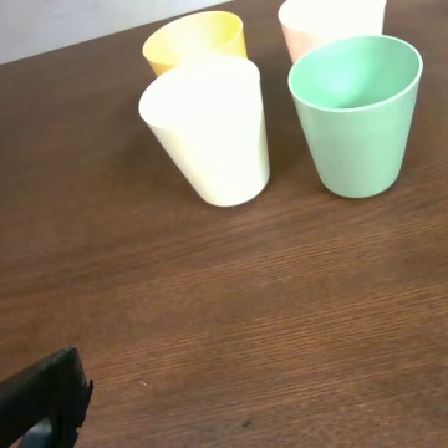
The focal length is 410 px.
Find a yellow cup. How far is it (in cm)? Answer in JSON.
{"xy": [205, 32], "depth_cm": 32.7}
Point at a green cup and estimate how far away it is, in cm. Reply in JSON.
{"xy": [355, 79], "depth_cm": 27.1}
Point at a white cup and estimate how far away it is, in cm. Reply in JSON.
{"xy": [200, 105], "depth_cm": 28.1}
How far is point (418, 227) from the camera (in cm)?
25.8
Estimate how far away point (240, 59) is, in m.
0.262
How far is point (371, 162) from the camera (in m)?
0.247
